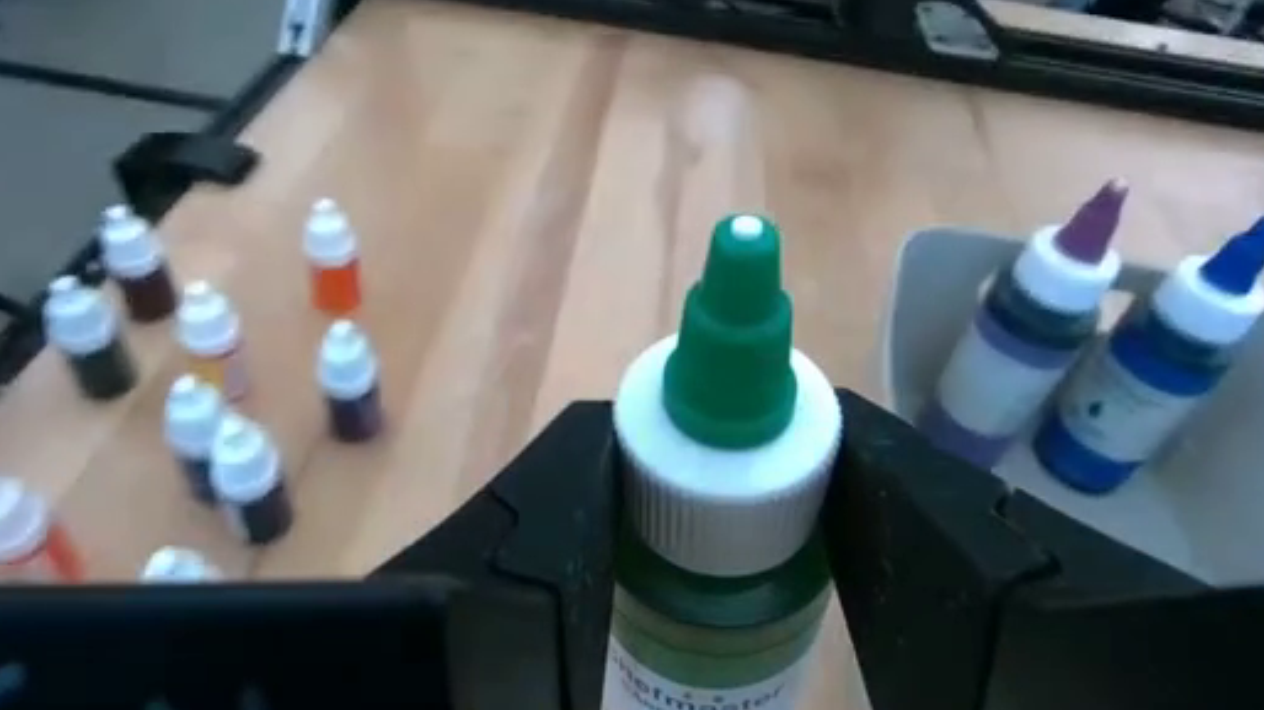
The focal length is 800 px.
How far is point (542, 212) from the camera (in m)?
0.394
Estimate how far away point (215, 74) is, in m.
1.980
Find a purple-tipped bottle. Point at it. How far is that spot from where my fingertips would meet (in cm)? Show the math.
Where the fingertips would meet: at (717, 420), depth ≈ 10.9 cm
Purple-tipped bottle: at (1038, 315), depth ≈ 25.1 cm
Ahead = object depth - fingertip depth = 25.1 - 10.9 = 14.2 cm
Right of the fingertips ≈ 11.5 cm
Down from the fingertips ≈ -0.9 cm
Distance = sqrt(ahead^2 + right^2 + down^2) = sqrt(14.2^2 + 11.5^2 + (-0.9)^2) = 18.3 cm
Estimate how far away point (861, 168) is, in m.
0.462
